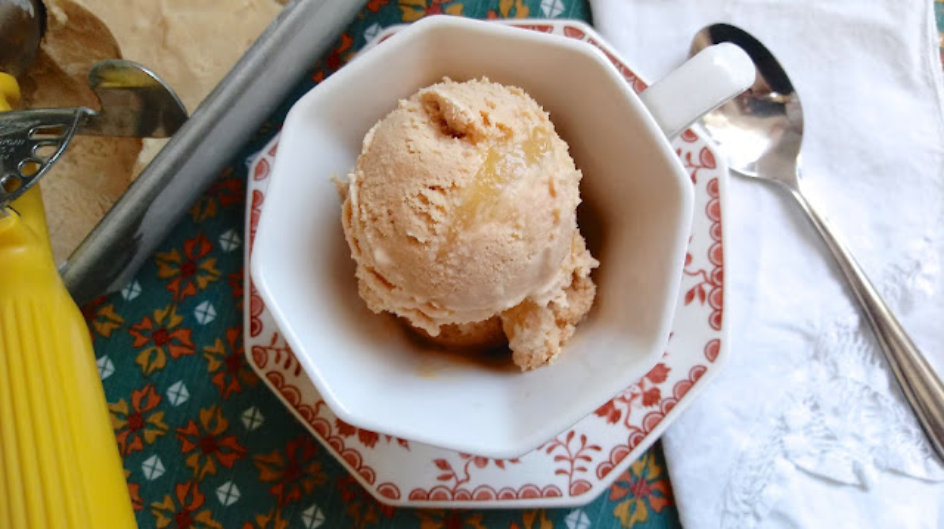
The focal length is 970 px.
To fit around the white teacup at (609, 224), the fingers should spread 92 mm.
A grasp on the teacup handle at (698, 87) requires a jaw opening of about 12 mm.
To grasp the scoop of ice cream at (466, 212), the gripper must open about 50 mm.
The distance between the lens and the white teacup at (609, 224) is 228 mm.
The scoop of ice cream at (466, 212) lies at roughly 199 mm from the camera.
